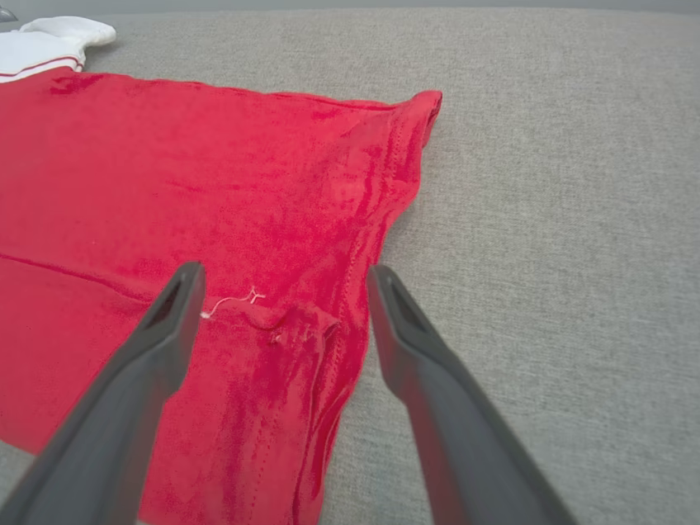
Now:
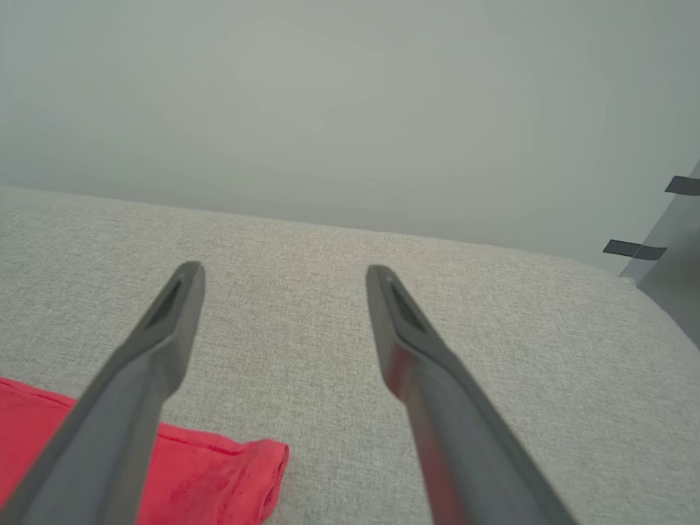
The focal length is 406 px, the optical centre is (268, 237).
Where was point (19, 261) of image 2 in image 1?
[131, 70]
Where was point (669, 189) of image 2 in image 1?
out of view
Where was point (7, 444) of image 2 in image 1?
[163, 210]
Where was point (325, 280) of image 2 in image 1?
[452, 54]
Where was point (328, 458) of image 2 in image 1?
[469, 208]
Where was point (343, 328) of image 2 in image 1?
[478, 98]
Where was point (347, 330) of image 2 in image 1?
[483, 99]
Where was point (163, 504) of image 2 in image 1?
[311, 246]
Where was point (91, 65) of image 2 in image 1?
out of view
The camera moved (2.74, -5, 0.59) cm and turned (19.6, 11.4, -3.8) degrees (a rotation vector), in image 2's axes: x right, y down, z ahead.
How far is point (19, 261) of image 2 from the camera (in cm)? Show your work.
Same point in image 1: (131, 70)
Lens distortion: small
Corrected for the turn = (131, 70) rotated by (-19.6, -11.4, 3.8) degrees = (56, 199)
Shift in y = 199 - 261 = -62 px
Pixels from centre = 199 - 237 = -38 px
Depth = (focal length × move down - pixels from centre × move ahead) / shift = (406 × (-5) - (-38) × 0.59) / (-62) = (-2030 - (-22.42)) / (-62) = -2007.58 / (-62) = 32.4 cm
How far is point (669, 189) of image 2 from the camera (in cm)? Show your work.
Same point in image 1: out of view, so can't triangulate
Depth by eye ≈ 43.8 cm
